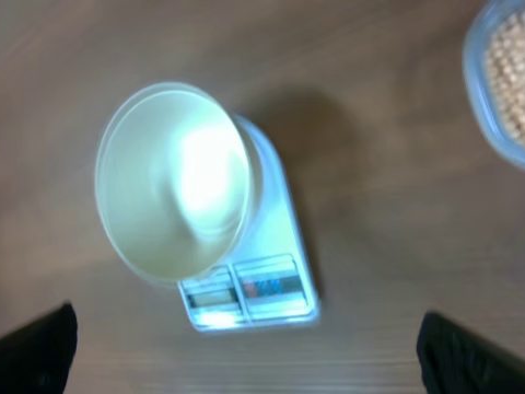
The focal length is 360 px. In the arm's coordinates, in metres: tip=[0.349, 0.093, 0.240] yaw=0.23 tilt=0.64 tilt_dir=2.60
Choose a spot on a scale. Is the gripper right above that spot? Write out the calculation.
Scale: at (257, 293)
Going straight down, the gripper lands at: (381, 236)
Error right in the picture ≈ -0.116 m
Error up in the picture ≈ -0.063 m
Picture right, in the arm's axes = (cos(yaw), sin(yaw)) = (cos(0.23), sin(0.23)) = (0.974, 0.228)
Picture up, in the arm's axes = (-sin(yaw), cos(yaw)) = (-0.228, 0.974)
Move = error right × picture right + error up × picture up = -0.116 × (0.974, 0.228) + (-0.063) × (-0.228, 0.974) = (-0.099, -0.088) m
New position = tip + move = (0.349, 0.093) + (-0.099, -0.088) = (0.250, 0.005) m
Length of the move = √((-0.099)² + (-0.088)²) = 0.132 m
Lined up (within 0.02 m)? 0.132 ≥ 0.02, so no
